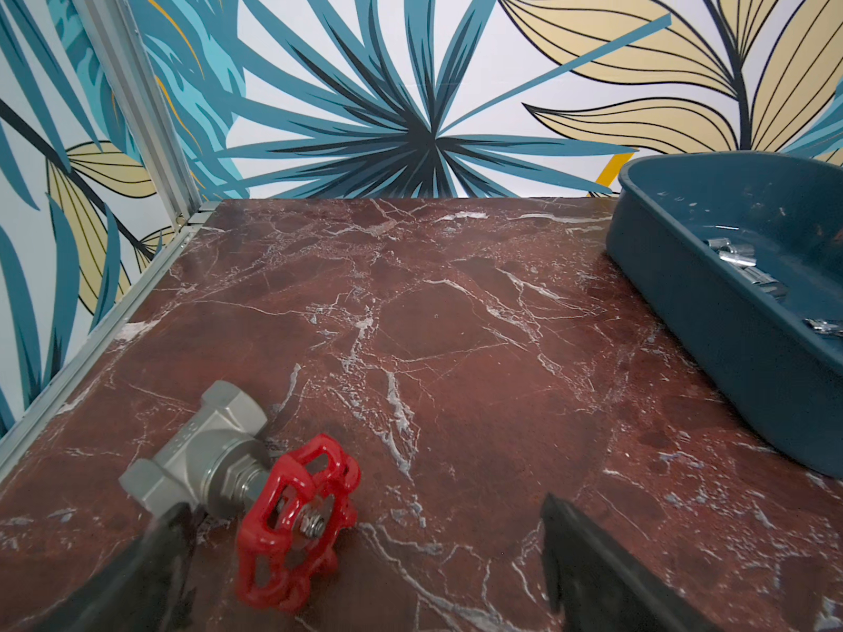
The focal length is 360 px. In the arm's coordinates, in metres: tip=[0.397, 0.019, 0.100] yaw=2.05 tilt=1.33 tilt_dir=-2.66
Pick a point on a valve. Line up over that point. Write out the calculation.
Valve: pixel (203, 443)
Spot straight below the gripper: (373, 606)
Gap right in the image ≈ -0.079 m
Gap up in the image ≈ 0.050 m
Image right, in the arm's axes = (cos(yaw), sin(yaw)) = (cos(2.05), sin(2.05)) = (-0.461, 0.887)
Image up, in the arm's axes = (-sin(yaw), cos(yaw)) = (-0.887, -0.461)
Move = gap right × image right + gap up × image up = -0.079 × (-0.461, 0.887) + 0.050 × (-0.887, -0.461) = (-0.008, -0.093) m
Goal = tip + move = (0.397, 0.019) + (-0.008, -0.093) = (0.389, -0.074) m
Length of the move = √((-0.008)² + (-0.093)²) = 0.093 m
Lined up already (within 0.02 m)? 0.093 ≥ 0.02, so no
